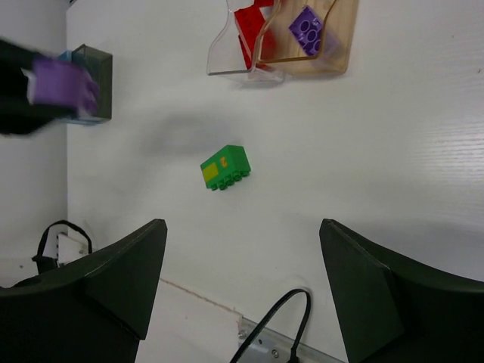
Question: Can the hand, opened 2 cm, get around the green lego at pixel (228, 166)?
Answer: no

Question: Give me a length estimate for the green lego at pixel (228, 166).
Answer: about 7 cm

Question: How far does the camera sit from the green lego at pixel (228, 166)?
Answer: about 40 cm

